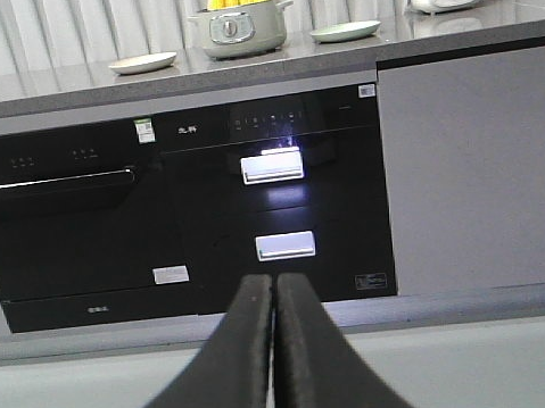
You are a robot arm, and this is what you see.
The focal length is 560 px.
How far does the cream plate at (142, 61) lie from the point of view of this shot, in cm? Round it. About 165 centimetres from the camera.
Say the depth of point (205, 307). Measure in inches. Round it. Maybe 67 inches.
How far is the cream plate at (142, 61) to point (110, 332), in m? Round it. 0.83 metres
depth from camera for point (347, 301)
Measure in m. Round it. 1.65 metres or so.
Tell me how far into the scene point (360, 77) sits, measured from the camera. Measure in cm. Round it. Roughly 138 centimetres.
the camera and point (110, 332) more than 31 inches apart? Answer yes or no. Yes
